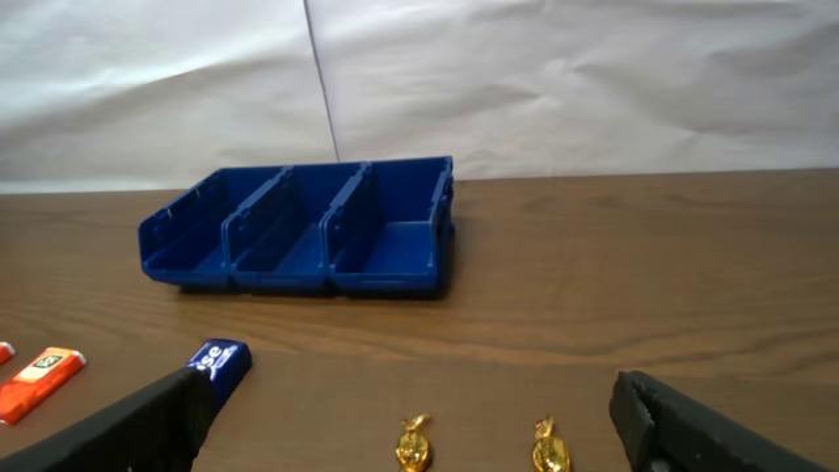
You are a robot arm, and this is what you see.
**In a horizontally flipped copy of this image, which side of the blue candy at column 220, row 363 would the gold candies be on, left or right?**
left

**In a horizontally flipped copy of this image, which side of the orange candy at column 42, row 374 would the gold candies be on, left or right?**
left

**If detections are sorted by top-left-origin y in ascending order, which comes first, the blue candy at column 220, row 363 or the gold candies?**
the blue candy

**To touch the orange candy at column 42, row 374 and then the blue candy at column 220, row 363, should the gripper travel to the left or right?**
right

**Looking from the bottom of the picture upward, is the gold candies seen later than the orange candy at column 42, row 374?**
no

